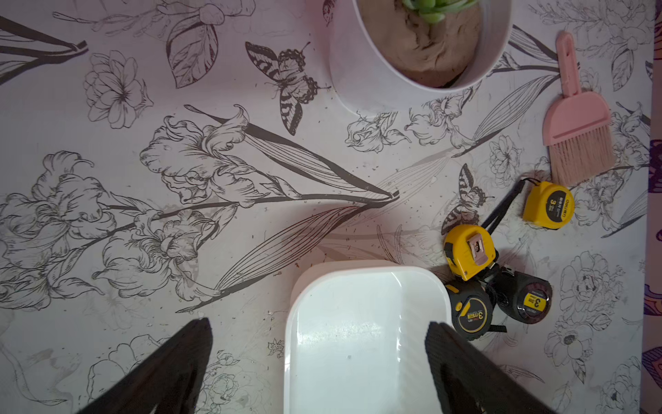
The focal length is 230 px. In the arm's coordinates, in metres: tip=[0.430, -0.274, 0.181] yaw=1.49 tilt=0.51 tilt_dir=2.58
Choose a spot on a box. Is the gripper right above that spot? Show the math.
Box: at (361, 341)
Going straight down, the gripper lands at: (284, 248)
Error right in the picture ≈ 0.092 m
Error up in the picture ≈ -0.111 m
Picture right, in the arm's axes = (cos(yaw), sin(yaw)) = (cos(1.49), sin(1.49)) = (0.081, 0.997)
Picture up, in the arm's axes = (-sin(yaw), cos(yaw)) = (-0.997, 0.081)
Move = error right × picture right + error up × picture up = 0.092 × (0.081, 0.997) + (-0.111) × (-0.997, 0.081) = (0.118, 0.083) m
Goal = tip + move = (0.430, -0.274) + (0.118, 0.083) = (0.548, -0.191) m
Length of the move = √(0.118² + 0.083²) = 0.144 m
Lined up (within 0.02 m)? 0.144 ≥ 0.02, so no
